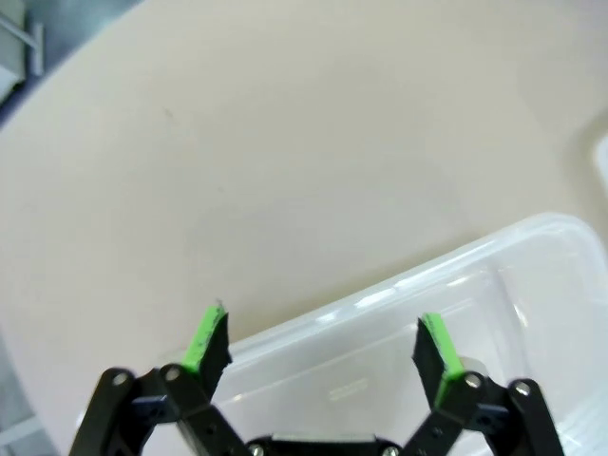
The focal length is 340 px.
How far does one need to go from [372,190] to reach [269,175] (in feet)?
0.261

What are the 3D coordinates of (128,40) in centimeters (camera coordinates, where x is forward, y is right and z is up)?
(29.8, -19.0, 20.8)

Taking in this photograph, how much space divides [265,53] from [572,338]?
363mm

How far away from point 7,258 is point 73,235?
12.8 centimetres

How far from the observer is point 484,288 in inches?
9.17

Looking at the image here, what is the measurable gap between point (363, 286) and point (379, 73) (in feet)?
0.562

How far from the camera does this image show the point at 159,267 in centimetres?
26.6

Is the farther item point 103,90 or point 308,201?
point 103,90

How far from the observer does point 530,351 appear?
22.3cm

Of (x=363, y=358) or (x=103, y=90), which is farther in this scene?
(x=103, y=90)

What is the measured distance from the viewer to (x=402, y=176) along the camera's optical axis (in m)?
0.249

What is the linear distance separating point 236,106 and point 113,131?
0.127 metres

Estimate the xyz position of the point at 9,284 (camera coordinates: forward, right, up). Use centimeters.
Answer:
(29.0, -33.9, -5.9)

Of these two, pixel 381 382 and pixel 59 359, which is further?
pixel 59 359

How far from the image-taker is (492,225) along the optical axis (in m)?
0.236

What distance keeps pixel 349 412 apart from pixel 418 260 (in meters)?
0.127

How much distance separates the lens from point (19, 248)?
0.291 metres

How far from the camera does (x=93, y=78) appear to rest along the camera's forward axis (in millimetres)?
299

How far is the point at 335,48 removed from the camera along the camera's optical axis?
10.47 inches

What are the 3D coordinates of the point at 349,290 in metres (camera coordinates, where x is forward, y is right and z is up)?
(0.246, 0.033, -0.041)

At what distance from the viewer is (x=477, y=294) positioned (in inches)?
9.19
